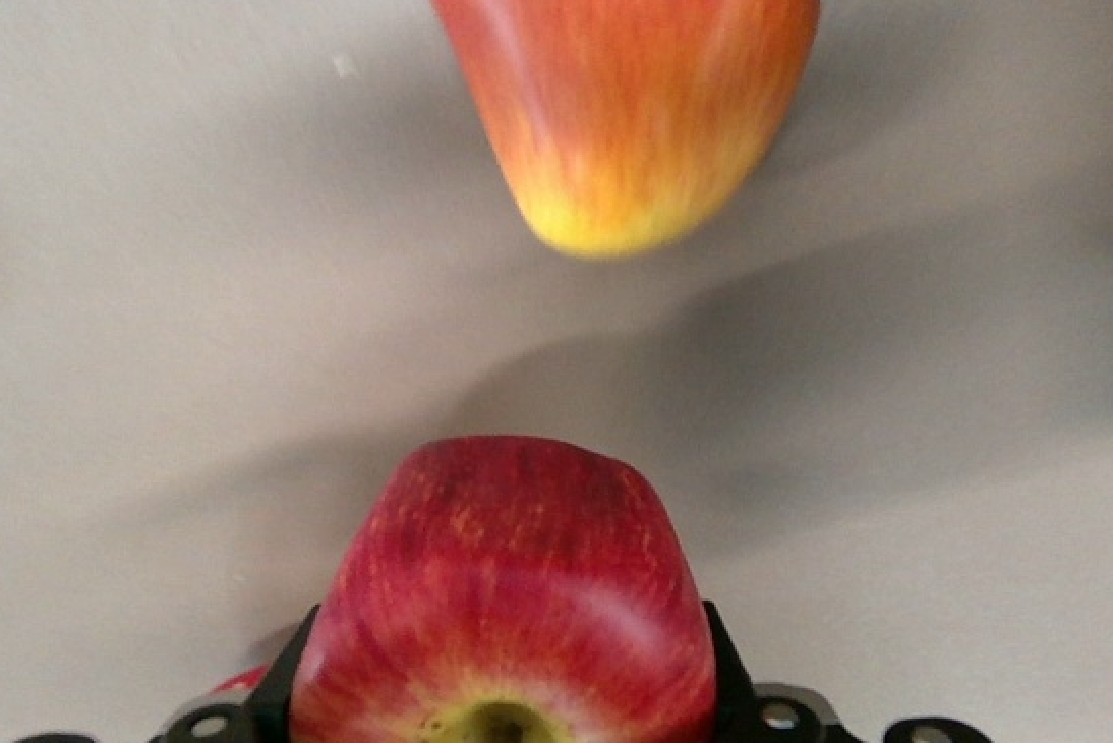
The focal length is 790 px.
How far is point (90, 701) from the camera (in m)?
0.248
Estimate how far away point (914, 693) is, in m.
0.245
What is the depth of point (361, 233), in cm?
17.7
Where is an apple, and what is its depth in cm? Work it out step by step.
Pixel: (507, 656)
Edge pixels: (314, 626), (707, 626)
Apparent size = 707 − 314 = 393 px
Actual size ≈ 5.8 cm
Distance from the camera = focal length × actual size ÷ apparent size = 790 × 5.8 ÷ 393 = 11.7 cm
